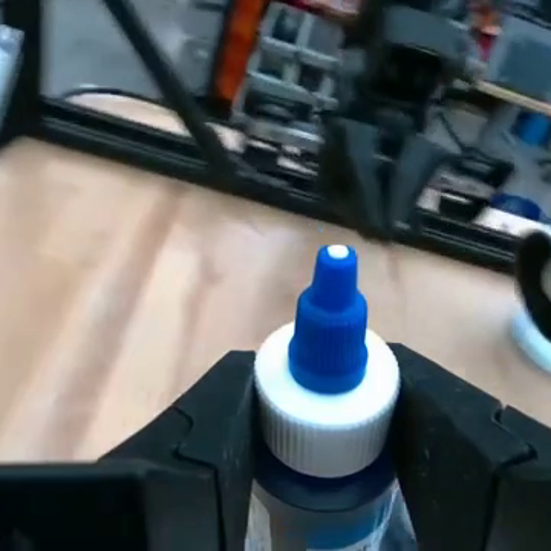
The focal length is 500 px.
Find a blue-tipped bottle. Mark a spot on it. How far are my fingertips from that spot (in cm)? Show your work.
Where the fingertips would meet: at (320, 363), depth ~ 10.9 cm
Blue-tipped bottle: at (325, 490), depth ~ 9.0 cm
Forward = object depth - fingertip depth = 9.0 - 10.9 = -1.9 cm
Right of the fingertips ~ -0.1 cm
Down from the fingertips ~ 2.0 cm
Distance = sqrt(forward**2 + right**2 + down**2) = sqrt((-1.9)**2 + (-0.1)**2 + 2.0**2) = 2.8 cm
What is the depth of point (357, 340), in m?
0.08
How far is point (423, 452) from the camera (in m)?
0.08
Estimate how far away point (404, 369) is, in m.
0.09
